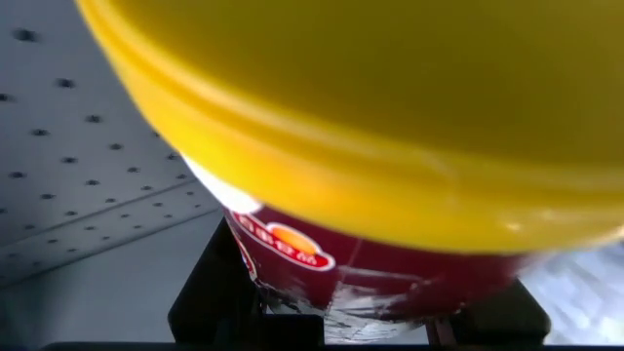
what depth is the spot at pixel (76, 66) at Answer: around 0.144 m
Determine the distance from the spot at pixel (93, 248) to the spot at pixel (153, 270). Answer: around 0.051 m
How far is the spot at pixel (18, 154) from me, looking through this camera? Answer: around 0.166 m
